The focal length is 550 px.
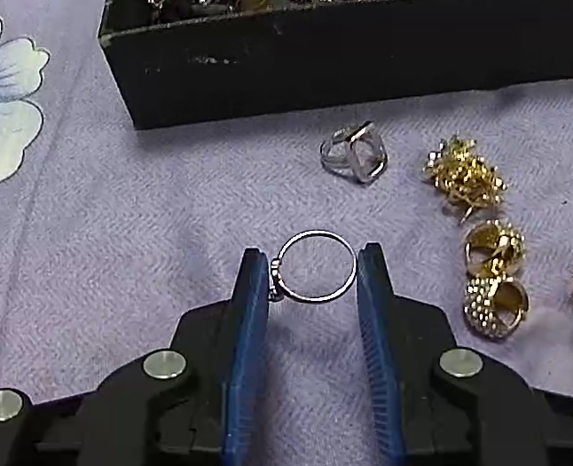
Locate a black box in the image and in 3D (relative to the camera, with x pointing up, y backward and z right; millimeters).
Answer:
(388, 55), at (56, -166, 33)

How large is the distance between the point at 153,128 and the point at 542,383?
146mm

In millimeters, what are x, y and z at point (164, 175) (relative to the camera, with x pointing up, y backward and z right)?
(18, -171, -39)

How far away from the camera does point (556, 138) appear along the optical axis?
0.556ft

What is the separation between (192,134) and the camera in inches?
7.10

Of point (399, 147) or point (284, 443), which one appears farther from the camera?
point (399, 147)

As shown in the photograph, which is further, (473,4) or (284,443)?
(473,4)

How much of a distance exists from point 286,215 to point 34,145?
0.312 feet

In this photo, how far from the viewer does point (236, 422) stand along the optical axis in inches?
3.11

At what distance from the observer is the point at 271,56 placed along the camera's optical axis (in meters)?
0.161

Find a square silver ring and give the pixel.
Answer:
(357,152)

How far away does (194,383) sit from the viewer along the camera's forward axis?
85 mm

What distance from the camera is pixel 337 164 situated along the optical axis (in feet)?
0.559

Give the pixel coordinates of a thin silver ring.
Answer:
(313,267)

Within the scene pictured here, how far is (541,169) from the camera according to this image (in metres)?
0.164

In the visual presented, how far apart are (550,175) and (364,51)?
0.073 metres

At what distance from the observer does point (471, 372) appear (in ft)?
0.263

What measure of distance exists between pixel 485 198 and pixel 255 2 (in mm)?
104

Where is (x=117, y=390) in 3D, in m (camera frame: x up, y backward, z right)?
(-0.025, -0.080, -0.026)

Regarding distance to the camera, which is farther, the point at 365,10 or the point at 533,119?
the point at 533,119
